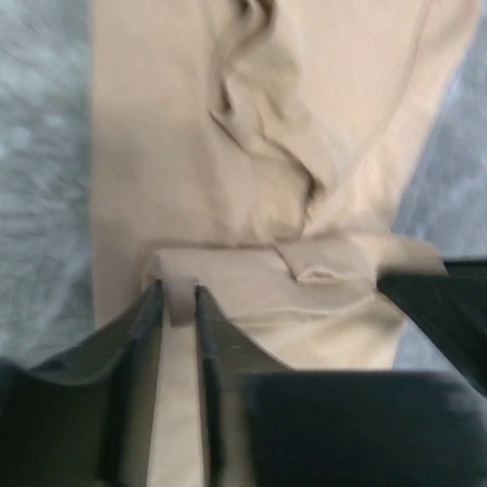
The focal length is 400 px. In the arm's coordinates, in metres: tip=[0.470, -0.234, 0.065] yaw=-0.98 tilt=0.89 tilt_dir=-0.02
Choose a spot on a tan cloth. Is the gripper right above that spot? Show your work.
Tan cloth: at (260, 126)
Going straight down, the gripper lands at: (126, 267)
Gap right in the picture: about 0.068 m
Gap up in the picture: about 0.067 m
Picture right, in the arm's axes = (cos(yaw), sin(yaw)) = (cos(-0.98), sin(-0.98)) = (0.557, -0.830)
Picture up, in the arm's axes = (-sin(yaw), cos(yaw)) = (0.830, 0.557)
Move = gap right * picture right + gap up * picture up = 0.068 * (0.557, -0.830) + 0.067 * (0.830, 0.557) = (0.093, -0.019) m
Goal = tip + move = (0.470, -0.234) + (0.093, -0.019) = (0.563, -0.253) m
Length of the move = sqrt(0.093^2 + (-0.019)^2) = 0.095 m
Lined up (within 0.02 m)? 0.095 >= 0.02, so no
